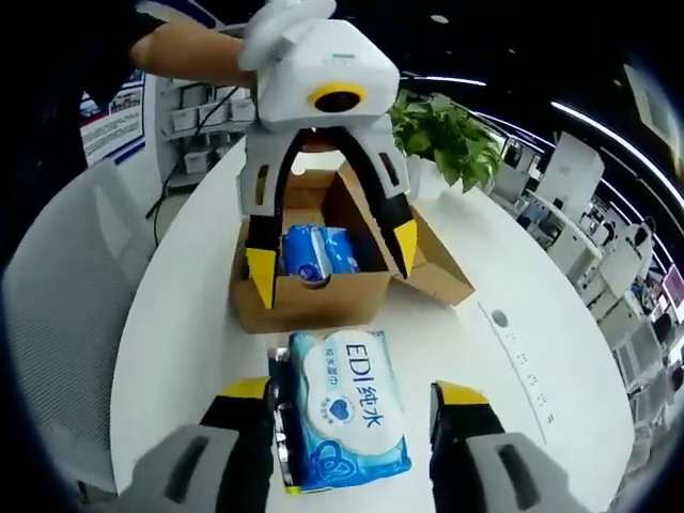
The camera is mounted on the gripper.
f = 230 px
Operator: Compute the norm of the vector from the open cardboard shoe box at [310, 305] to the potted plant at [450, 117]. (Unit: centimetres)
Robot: It's about 56.7 centimetres.
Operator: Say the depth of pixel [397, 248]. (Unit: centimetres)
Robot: The camera is 16.8 centimetres from pixel [397, 248].
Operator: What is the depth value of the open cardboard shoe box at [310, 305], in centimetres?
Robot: The open cardboard shoe box at [310, 305] sits about 22.2 centimetres away.
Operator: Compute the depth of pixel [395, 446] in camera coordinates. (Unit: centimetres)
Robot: Close to 13.1 centimetres.
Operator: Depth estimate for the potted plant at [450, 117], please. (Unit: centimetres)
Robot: It's about 42.9 centimetres away.
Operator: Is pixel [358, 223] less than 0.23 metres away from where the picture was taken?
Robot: No.
